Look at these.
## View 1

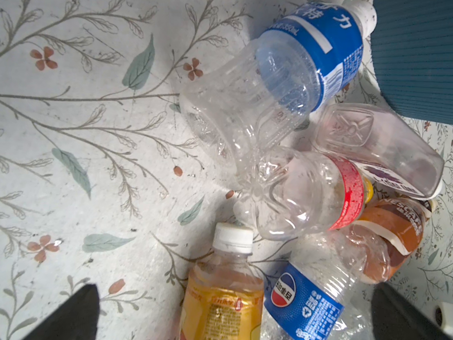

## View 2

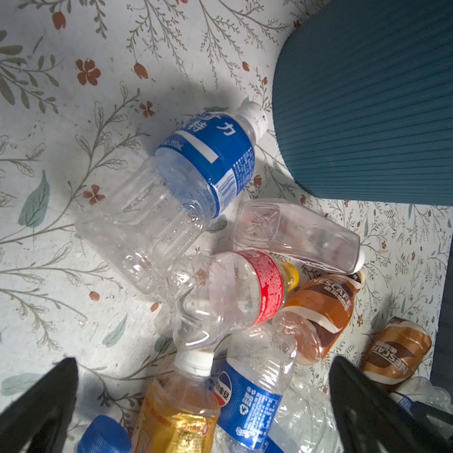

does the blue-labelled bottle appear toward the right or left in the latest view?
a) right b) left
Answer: b)
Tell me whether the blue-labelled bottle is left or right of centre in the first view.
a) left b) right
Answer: b)
